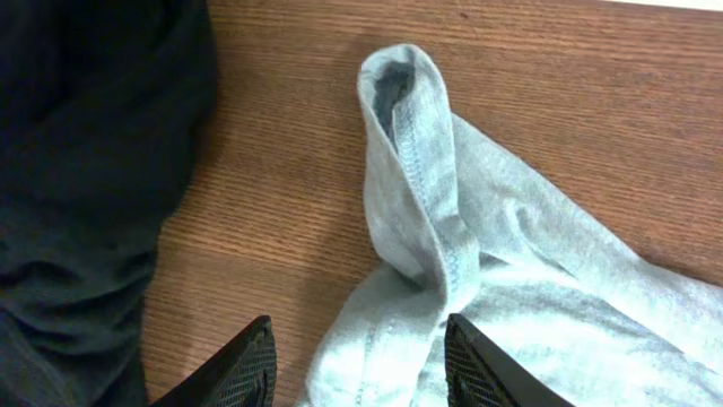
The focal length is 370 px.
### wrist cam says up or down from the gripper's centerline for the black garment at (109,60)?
up

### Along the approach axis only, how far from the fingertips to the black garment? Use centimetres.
about 9 cm

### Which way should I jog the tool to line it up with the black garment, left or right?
left

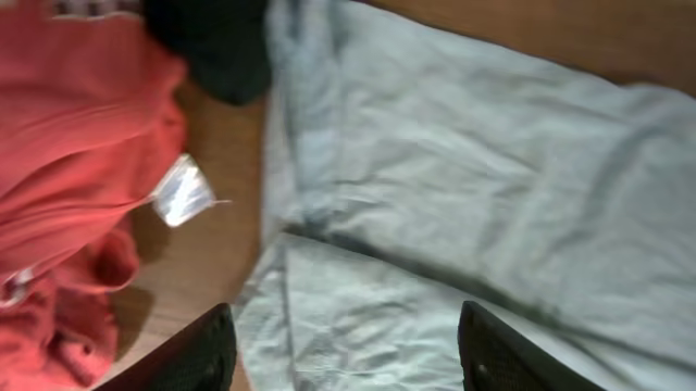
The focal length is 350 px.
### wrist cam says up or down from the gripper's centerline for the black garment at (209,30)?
up

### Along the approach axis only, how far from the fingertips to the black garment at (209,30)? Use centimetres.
about 14 cm

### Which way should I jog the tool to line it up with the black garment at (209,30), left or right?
left

